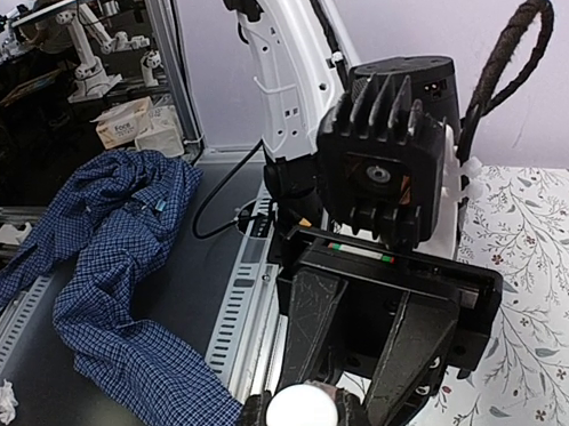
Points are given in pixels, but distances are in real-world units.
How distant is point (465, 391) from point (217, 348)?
0.30m

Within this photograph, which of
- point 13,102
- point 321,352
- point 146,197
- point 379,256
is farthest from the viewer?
point 13,102

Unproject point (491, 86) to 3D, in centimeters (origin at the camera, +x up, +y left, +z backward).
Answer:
(4.1, -6.7, -10.9)

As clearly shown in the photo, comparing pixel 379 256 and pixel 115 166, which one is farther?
pixel 115 166

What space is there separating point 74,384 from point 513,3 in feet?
2.92

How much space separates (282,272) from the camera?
0.18 m

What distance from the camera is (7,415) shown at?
396 mm

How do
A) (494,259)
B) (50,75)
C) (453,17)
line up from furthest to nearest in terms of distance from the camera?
(50,75)
(453,17)
(494,259)

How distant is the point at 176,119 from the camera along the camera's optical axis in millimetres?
799

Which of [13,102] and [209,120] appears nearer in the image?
[209,120]

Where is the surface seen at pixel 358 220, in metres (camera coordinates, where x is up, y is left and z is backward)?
(-0.003, -0.025, -0.132)

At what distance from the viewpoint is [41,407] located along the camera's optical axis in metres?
0.42

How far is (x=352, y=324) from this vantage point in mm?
163

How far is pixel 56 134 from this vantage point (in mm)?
2752

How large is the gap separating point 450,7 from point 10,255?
0.92 m

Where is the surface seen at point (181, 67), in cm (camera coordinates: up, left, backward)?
(27.8, 20.0, -69.9)

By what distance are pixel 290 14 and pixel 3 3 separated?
410.3 cm

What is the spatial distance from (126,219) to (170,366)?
277 millimetres

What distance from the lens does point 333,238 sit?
173 millimetres

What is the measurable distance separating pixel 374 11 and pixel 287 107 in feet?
0.97

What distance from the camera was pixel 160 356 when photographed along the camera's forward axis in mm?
435

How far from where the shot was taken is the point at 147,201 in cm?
65.9

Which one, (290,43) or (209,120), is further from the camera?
(209,120)
